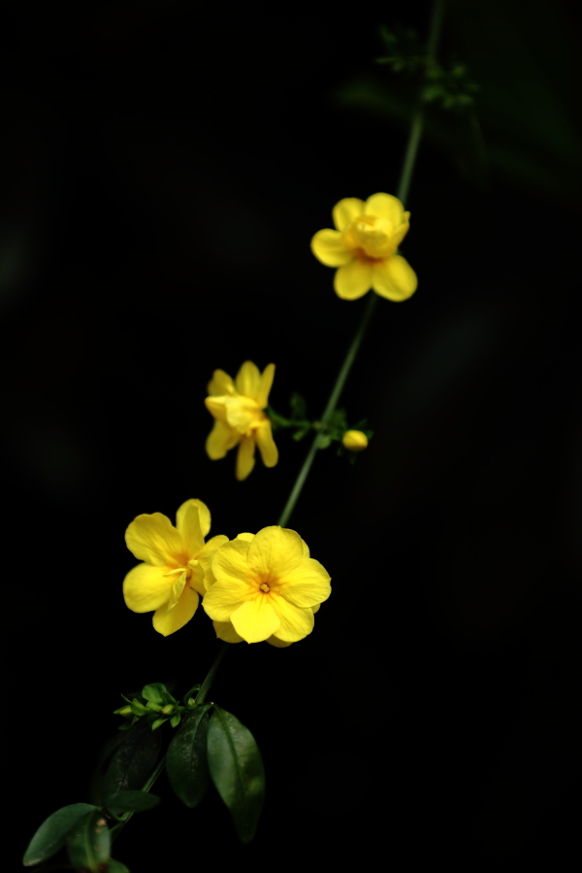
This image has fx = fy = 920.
Query: distance from camera to the flower cluster located at column 224, row 578?
Result: The camera sees the flower cluster located at column 224, row 578 at a depth of 10.8 in.
Query: distance from camera to the yellow petal located at column 153, row 539?
Result: The camera sees the yellow petal located at column 153, row 539 at a depth of 11.7 in.
Query: distance from camera to the pair of leaves located at column 218, row 765?
Result: The camera sees the pair of leaves located at column 218, row 765 at a depth of 10.5 in.
Query: distance from camera to the point at column 252, row 627?
Result: The camera sees the point at column 252, row 627 at a depth of 10.6 in.
Query: distance from camera to the point at column 234, row 600?
Result: The camera sees the point at column 234, row 600 at a depth of 10.9 in.
Query: distance from camera to the point at column 288, row 549?
Result: The camera sees the point at column 288, row 549 at a depth of 11.1 in.
Query: i need the depth for the point at column 192, row 580
Result: The distance from the camera to the point at column 192, row 580 comes out to 11.3 in.
Query: How long would a straight line from the pair of leaves located at column 218, row 765 to the yellow petal located at column 153, row 539 be?
Result: In the real scene, the pair of leaves located at column 218, row 765 and the yellow petal located at column 153, row 539 are separated by 2.9 in, point to point.
